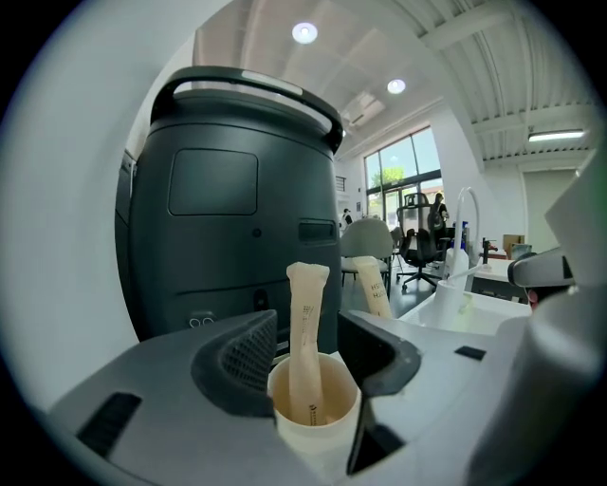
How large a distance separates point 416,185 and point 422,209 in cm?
398.9

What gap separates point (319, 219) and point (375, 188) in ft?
20.76

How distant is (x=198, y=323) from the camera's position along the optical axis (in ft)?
0.67

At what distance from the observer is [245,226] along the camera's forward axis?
0.24 metres

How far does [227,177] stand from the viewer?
0.22 m

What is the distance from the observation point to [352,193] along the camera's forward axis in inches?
247.29

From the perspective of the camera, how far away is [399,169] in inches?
175.29

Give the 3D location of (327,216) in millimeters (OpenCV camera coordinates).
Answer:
(56, -62, 357)

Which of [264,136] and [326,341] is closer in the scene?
[264,136]

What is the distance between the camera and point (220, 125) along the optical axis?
0.670 ft

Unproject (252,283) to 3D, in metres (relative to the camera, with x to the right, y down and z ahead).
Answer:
(-0.098, 0.079, 0.252)

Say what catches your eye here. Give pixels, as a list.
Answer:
- wrapped toothbrush [306, 332]
- pale cup [312, 428]

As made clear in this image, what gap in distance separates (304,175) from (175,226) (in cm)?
27.4

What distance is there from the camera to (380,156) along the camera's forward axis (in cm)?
504.6

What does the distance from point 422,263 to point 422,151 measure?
463.4cm

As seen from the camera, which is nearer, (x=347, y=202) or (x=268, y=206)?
(x=268, y=206)

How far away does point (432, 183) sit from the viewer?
11.488ft

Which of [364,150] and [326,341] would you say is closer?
[326,341]
